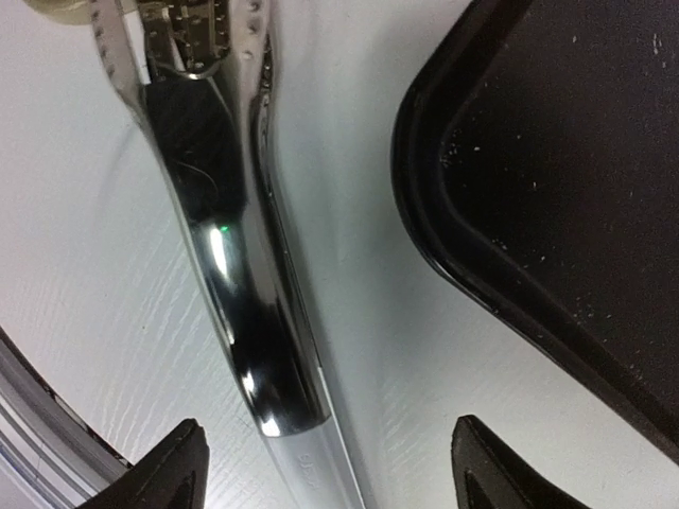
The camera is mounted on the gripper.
Depth of the spot at pixel (228,336) from the viewer in mm?

119

Depth of the spot at pixel (225,375) from the viewer in mm?

130

Depth of the spot at pixel (281,293) from the viewer in mm?

117

Depth of the spot at pixel (612,334) from the viewer in mm?

108

Depth of the spot at pixel (208,256) from the viewer in mm?

114

Depth of the spot at pixel (212,28) from the viewer in mm?

99

Where along the depth axis is the spot at pixel (573,381), counting from the camera in mm?

114

how far is the spot at pixel (208,256) from the spot at pixel (573,381) in real life
Measure in mm.

142

